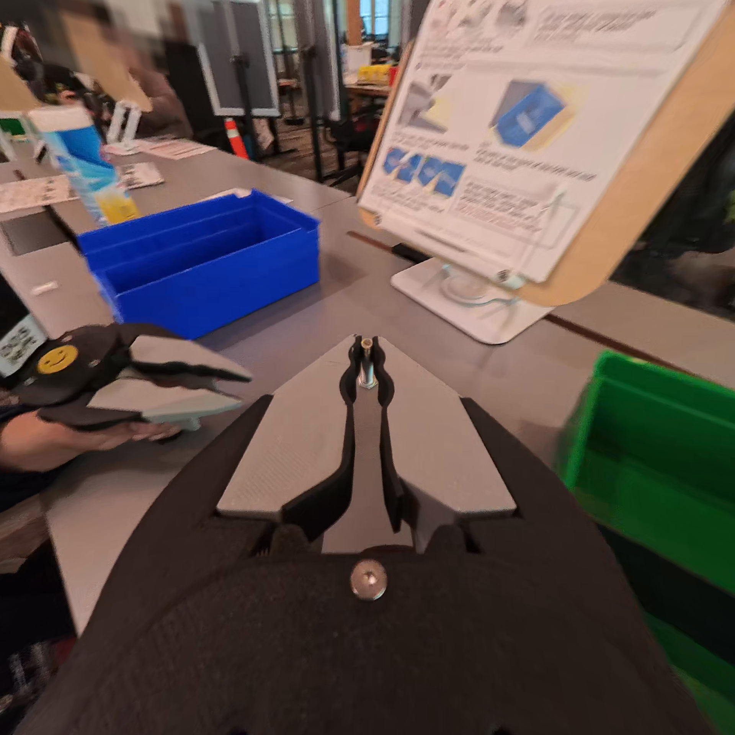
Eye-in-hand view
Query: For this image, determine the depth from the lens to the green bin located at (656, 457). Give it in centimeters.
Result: Maybe 28.8cm.
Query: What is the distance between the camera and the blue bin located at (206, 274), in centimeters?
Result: The camera is 38.9cm from the blue bin located at (206, 274).
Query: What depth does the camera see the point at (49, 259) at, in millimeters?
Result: Looks like 613mm.
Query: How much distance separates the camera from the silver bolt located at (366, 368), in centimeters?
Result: Roughly 13.4cm.
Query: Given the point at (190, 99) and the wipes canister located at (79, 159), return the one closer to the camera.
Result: It looks like the wipes canister located at (79, 159) is nearer.
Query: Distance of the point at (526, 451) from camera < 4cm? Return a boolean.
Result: False
